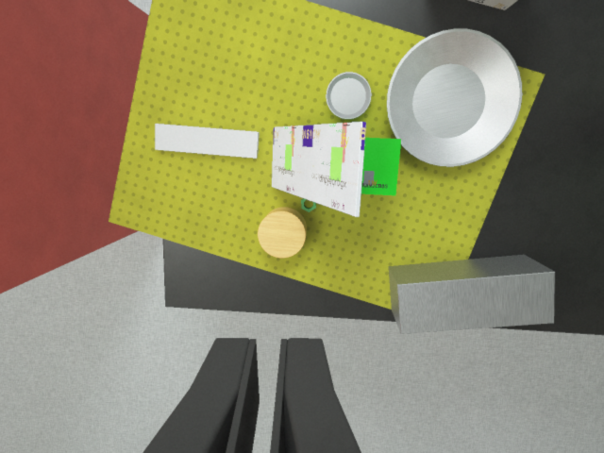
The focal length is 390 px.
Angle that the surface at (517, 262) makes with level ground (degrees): 90 degrees
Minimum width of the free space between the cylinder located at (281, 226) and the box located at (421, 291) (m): 0.121 metres
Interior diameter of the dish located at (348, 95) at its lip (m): 0.054 metres
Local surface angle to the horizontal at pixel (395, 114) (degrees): 34 degrees
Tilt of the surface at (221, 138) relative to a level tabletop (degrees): 0 degrees
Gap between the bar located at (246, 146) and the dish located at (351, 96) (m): 0.096 metres
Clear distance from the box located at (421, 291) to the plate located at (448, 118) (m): 0.129 metres
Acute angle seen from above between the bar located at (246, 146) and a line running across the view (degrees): 5 degrees
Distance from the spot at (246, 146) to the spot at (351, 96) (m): 0.148 metres
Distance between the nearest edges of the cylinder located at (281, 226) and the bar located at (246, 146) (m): 0.072 metres
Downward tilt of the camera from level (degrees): 78 degrees
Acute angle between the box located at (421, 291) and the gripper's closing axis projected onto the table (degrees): 6 degrees
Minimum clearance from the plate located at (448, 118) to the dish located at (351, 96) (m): 0.023 metres
